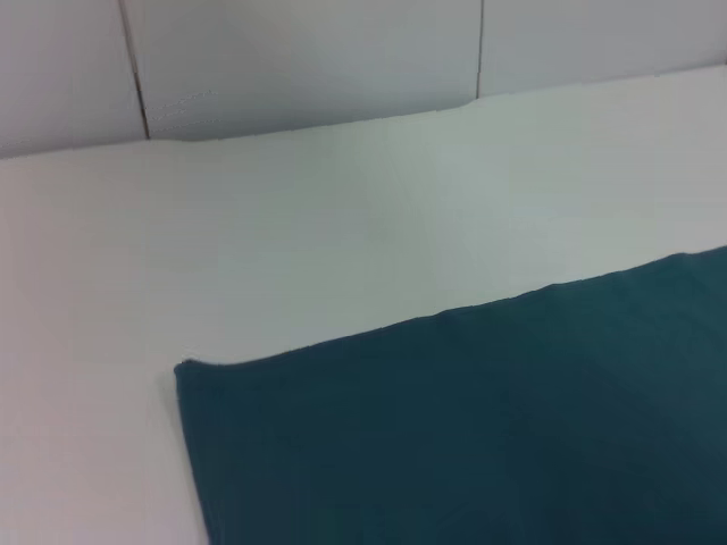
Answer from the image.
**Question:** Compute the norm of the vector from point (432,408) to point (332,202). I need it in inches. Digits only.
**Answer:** 11.0

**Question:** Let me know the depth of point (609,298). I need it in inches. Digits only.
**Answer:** 18.7

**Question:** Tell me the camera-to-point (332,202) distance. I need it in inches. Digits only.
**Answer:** 24.4

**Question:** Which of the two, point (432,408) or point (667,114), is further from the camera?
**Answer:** point (667,114)

